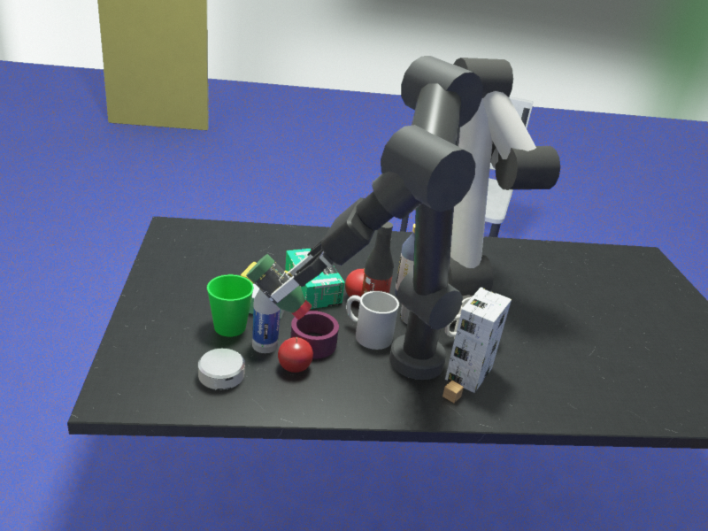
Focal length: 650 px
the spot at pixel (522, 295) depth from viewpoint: 1.58 metres
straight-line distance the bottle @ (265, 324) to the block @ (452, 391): 0.38 metres
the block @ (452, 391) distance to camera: 1.22 metres
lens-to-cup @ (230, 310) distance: 1.28 metres
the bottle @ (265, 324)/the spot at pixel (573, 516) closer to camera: The bottle @ (265, 324)
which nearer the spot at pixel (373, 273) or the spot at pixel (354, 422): The spot at pixel (354, 422)
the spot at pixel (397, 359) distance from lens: 1.27 metres
